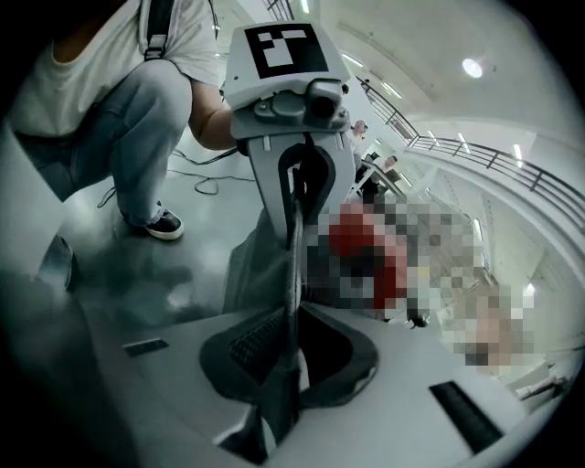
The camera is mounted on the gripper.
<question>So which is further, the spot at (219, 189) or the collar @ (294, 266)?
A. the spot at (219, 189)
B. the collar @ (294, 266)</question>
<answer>A</answer>
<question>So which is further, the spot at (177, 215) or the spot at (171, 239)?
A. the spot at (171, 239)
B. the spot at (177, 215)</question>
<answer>B</answer>
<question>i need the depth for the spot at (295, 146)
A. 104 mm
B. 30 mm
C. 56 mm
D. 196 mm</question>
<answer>A</answer>
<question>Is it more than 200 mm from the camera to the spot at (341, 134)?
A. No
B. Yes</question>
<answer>A</answer>
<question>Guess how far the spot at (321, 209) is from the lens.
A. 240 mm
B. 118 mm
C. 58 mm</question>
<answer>B</answer>
